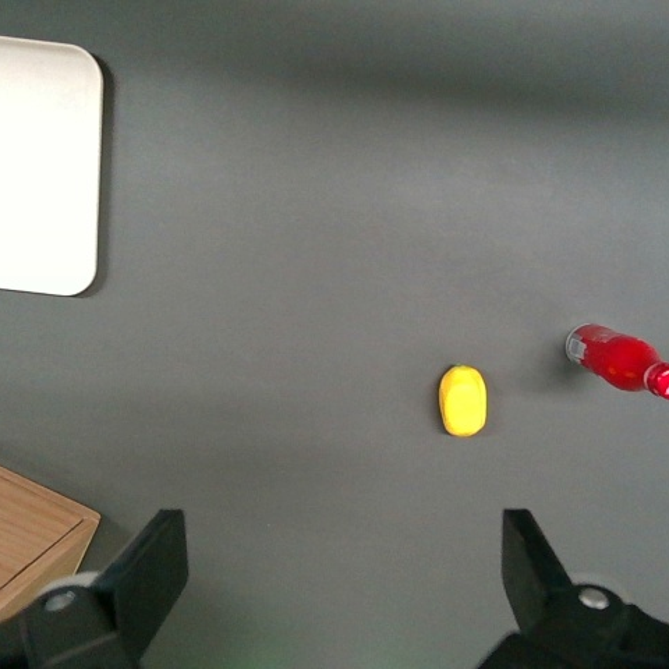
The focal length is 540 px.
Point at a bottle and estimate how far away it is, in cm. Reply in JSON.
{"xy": [620, 358], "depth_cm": 49.0}
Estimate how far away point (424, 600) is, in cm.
65.7
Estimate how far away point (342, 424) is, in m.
0.62
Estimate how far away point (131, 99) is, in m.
0.57
